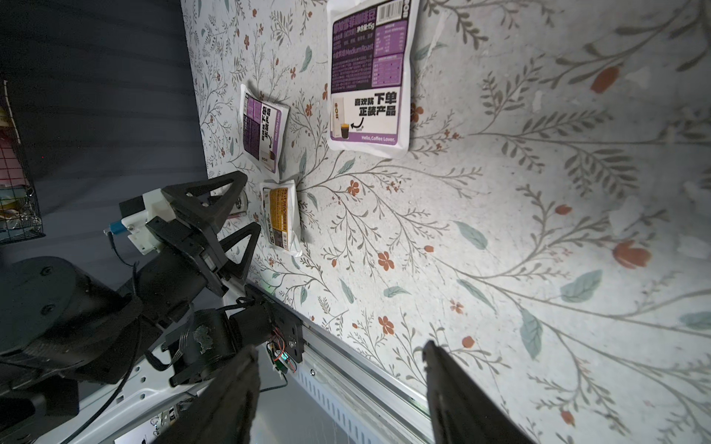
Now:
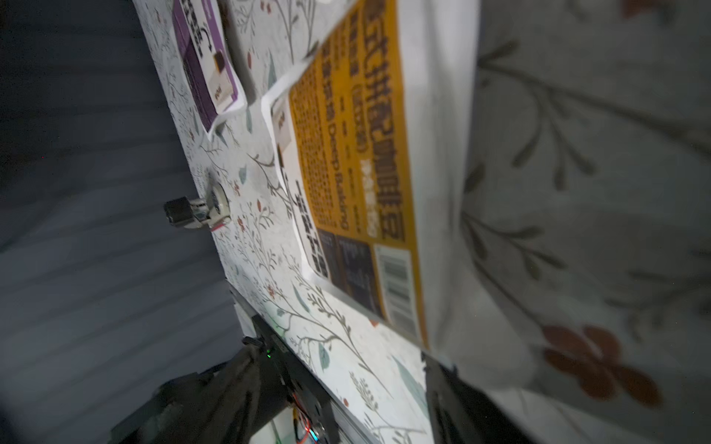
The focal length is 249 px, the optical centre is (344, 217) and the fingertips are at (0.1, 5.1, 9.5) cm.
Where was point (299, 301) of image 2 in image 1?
[294, 263]
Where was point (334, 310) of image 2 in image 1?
[315, 263]
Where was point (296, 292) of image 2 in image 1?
[293, 258]
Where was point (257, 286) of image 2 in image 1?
[258, 260]
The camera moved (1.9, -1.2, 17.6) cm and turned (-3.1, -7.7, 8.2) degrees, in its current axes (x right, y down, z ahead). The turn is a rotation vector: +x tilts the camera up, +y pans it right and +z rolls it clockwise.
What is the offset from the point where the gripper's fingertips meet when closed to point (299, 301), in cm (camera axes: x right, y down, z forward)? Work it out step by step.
Match in image 1: (294, 263)
Lens distortion: small
Corrected for the turn = (294, 263) rotated by (3.1, 7.7, -8.2) degrees = (334, 253)
Shift in y = 253 - 301 = -48 px
Pixels from centre = 253 - 217 = 36 px
Depth = (focal length × move down - pixels from centre × move ahead) / shift = (249 × (-1.2) - 36 × 17.6) / (-48) = (-298.8 - 633.6) / (-48) = -932.4 / (-48) = 19.4 cm
Right of the camera ≈ -3.5 cm
Down from the camera ≈ 6.1 cm
From the fingertips = (right, down, depth) - fingertips = (-3.5, 6.1, 19.4) - (0.1, 5.1, 9.5) = (-3.6, 1.0, 9.9) cm
Would the fingertips close on that exact spot? no
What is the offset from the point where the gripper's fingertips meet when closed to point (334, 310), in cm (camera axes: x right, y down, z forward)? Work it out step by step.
Match in image 1: (315, 263)
Lens distortion: small
Corrected for the turn = (315, 263) rotated by (3.1, 7.7, -8.2) degrees = (354, 250)
Shift in y = 250 - 310 = -60 px
Pixels from centre = 250 - 217 = 33 px
Depth = (focal length × move down - pixels from centre × move ahead) / shift = (249 × (-1.2) - 33 × 17.6) / (-60) = (-298.8 - 580.8) / (-60) = -879.6 / (-60) = 14.7 cm
Right of the camera ≈ -0.6 cm
Down from the camera ≈ 5.1 cm
From the fingertips = (right, down, depth) - fingertips = (-0.6, 5.1, 14.7) - (0.1, 5.1, 9.5) = (-0.7, 0.0, 5.2) cm
Would the fingertips close on that exact spot? no
